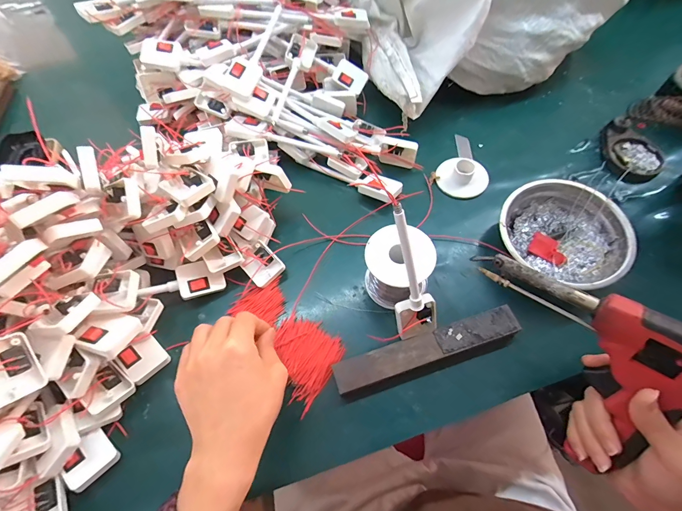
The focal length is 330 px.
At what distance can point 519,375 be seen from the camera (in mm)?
317

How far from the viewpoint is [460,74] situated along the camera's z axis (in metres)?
0.49

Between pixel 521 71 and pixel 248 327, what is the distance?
1.676ft

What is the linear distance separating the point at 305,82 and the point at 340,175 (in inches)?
7.00

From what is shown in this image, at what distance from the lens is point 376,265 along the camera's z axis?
1.007 feet

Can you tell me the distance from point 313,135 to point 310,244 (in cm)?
15.4

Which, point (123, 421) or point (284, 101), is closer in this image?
point (123, 421)

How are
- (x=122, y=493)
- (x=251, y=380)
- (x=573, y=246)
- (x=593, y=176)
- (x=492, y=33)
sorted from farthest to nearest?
(x=492, y=33)
(x=593, y=176)
(x=573, y=246)
(x=122, y=493)
(x=251, y=380)

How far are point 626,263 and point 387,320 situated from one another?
239 mm

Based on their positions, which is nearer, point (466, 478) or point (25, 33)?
point (466, 478)

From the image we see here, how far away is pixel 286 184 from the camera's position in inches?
14.75

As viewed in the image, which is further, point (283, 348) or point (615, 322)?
point (283, 348)

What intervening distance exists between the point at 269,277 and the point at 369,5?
1.450 ft

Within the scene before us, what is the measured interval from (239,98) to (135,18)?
20.8 cm

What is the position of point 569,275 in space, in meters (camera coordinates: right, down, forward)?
(0.242, 0.021, 0.346)

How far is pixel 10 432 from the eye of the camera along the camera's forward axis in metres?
0.25

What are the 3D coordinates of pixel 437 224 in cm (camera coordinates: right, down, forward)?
(11.8, -3.8, 40.2)

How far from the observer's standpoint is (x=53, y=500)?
0.869 ft

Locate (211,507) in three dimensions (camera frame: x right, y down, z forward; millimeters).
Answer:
(-84, 164, 212)

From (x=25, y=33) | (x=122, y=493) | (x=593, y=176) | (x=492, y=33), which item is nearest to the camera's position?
(x=122, y=493)

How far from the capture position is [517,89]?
0.50 meters

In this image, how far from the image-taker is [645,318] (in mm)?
236

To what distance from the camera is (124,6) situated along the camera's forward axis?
0.46m
